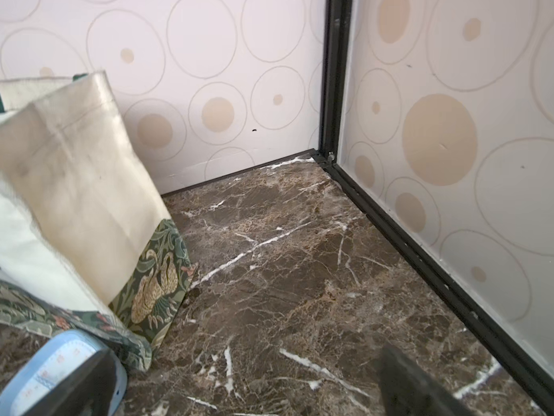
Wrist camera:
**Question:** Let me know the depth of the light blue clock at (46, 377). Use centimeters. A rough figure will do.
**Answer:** The light blue clock at (46, 377) appears at a camera distance of 22 centimeters.

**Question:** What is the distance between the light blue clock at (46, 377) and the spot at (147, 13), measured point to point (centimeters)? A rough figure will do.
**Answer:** The vector from the light blue clock at (46, 377) to the spot at (147, 13) has a length of 42 centimeters.

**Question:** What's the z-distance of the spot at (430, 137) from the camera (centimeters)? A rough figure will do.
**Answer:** The camera depth at the spot at (430, 137) is 36 centimeters.

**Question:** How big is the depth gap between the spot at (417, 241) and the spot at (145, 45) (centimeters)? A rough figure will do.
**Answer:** The range offset of the spot at (417, 241) beyond the spot at (145, 45) is 7 centimeters.

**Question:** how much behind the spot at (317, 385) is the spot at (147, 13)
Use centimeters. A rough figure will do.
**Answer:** The distance from the camera to the spot at (147, 13) exceeds that to the spot at (317, 385) by 10 centimeters.

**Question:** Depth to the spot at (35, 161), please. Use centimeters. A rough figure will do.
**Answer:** The spot at (35, 161) appears at a camera distance of 15 centimeters.

